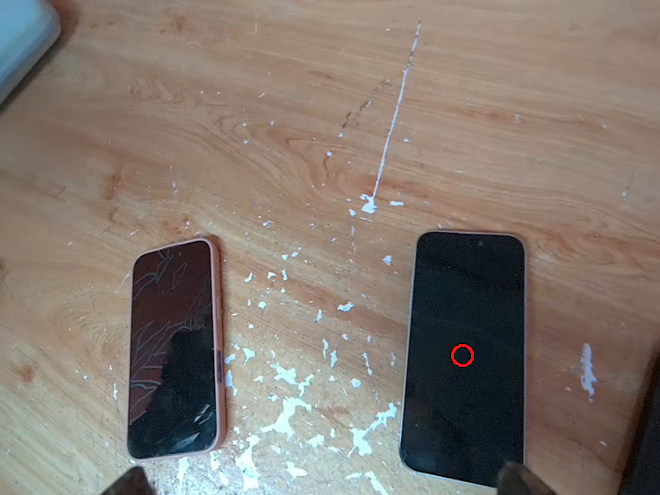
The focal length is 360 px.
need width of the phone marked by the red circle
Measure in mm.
70
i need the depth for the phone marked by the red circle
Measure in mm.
227
